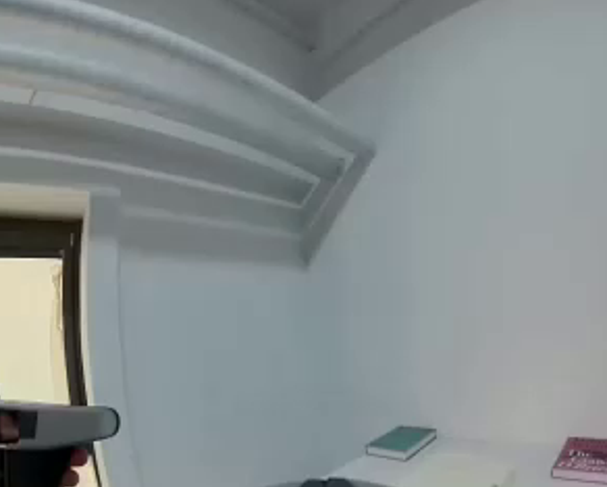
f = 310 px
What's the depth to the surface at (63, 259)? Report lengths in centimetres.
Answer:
It's roughly 117.2 cm from the lens.
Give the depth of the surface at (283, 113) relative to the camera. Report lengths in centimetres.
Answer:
Approximately 119.3 cm.
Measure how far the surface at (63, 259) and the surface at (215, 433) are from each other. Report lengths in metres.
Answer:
approx 0.969 m
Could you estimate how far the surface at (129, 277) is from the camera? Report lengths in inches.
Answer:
Approximately 43.2 in.
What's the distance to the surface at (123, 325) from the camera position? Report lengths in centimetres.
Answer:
Around 102.5 cm.
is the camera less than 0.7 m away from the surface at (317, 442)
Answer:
No.
